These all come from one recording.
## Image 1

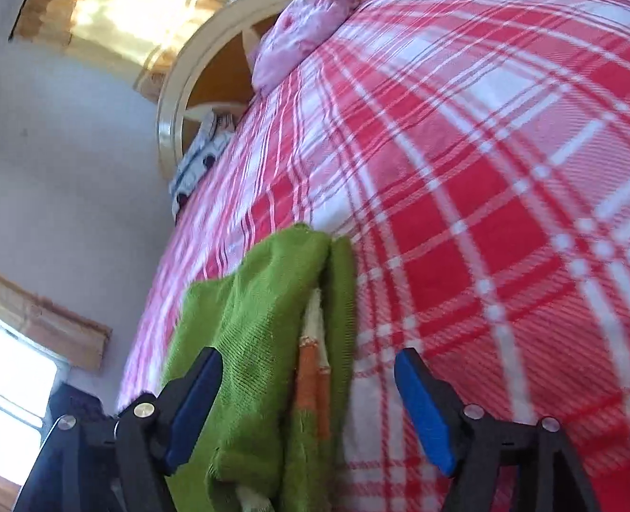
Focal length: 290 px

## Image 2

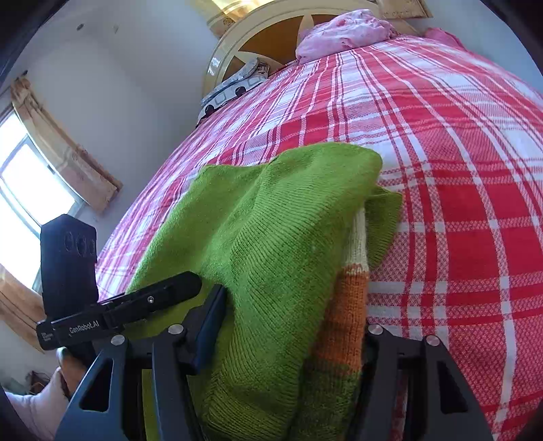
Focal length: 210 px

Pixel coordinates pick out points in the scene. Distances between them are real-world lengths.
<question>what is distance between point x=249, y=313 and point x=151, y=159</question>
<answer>I'd say 2067 millimeters.</answer>
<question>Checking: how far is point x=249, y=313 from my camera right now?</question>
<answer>86 millimeters.</answer>
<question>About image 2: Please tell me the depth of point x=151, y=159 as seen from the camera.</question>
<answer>I'd estimate 1648 millimeters.</answer>
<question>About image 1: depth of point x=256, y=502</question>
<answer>90 millimeters from the camera.</answer>
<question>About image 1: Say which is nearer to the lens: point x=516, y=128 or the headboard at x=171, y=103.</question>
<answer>Point x=516, y=128 is closest.</answer>
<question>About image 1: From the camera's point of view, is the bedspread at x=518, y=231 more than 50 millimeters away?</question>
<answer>yes</answer>
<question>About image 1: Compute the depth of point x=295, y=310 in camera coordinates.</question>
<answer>About 149 millimeters from the camera.</answer>
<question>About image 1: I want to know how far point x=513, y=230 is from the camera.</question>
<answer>Roughly 111 millimeters from the viewpoint.</answer>
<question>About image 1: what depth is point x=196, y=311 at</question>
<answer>That's 265 millimeters.</answer>
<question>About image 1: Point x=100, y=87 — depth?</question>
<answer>Depth: 1262 millimeters.</answer>
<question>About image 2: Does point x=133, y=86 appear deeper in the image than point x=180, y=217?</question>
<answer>yes</answer>
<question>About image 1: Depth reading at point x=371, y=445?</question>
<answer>Close to 110 millimeters.</answer>
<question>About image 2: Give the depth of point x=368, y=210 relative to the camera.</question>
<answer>Estimated at 112 millimeters.</answer>
